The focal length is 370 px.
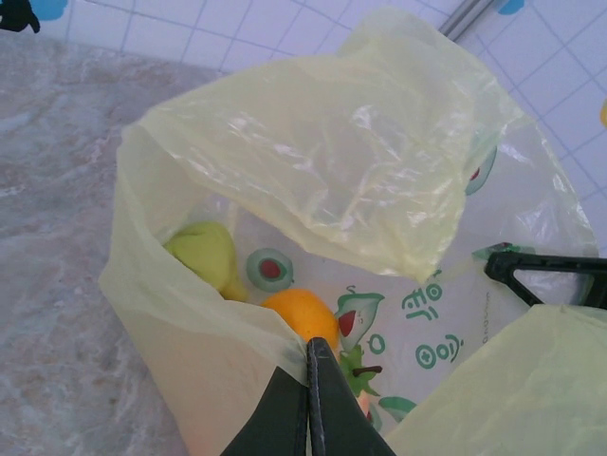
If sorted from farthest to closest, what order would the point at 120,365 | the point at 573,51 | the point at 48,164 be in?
the point at 573,51 → the point at 48,164 → the point at 120,365

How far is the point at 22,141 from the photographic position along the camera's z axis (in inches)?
12.90

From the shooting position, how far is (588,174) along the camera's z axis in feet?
1.817

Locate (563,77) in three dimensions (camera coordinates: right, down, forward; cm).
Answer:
(40.4, -23.5, 56.8)

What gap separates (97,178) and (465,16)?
2.127 ft

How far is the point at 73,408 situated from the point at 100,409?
0.055 feet

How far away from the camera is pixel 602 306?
0.220 meters

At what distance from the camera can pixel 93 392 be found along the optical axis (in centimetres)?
26.4

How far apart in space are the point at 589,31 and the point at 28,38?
0.731 m

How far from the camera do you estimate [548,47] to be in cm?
57.9

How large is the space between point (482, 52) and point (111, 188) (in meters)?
0.645

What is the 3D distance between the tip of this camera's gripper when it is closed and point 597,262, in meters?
0.213

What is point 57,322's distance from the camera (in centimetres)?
27.3

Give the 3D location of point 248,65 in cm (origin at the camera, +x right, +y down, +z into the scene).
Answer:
(-8.3, -25.5, 57.5)

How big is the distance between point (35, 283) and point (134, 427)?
0.429ft

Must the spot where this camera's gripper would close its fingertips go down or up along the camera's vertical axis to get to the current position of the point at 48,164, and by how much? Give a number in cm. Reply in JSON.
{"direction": "up", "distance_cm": 9.1}

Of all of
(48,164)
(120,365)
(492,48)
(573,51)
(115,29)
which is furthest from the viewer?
(492,48)

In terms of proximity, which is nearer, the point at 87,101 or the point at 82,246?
the point at 82,246

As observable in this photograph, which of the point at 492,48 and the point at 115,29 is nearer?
the point at 115,29

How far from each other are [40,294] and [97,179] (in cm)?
12.0

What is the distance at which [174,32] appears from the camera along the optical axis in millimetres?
479

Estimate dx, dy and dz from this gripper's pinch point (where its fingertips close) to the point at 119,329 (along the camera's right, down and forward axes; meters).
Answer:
(-0.147, 0.046, 0.198)

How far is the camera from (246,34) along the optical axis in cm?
52.5

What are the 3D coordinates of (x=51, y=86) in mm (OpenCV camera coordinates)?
(-253, -144, 371)

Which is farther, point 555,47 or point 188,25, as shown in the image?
point 555,47

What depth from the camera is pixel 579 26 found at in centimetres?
54.9

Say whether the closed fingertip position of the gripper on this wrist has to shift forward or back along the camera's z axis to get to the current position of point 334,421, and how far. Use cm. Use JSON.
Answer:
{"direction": "back", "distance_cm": 3.8}
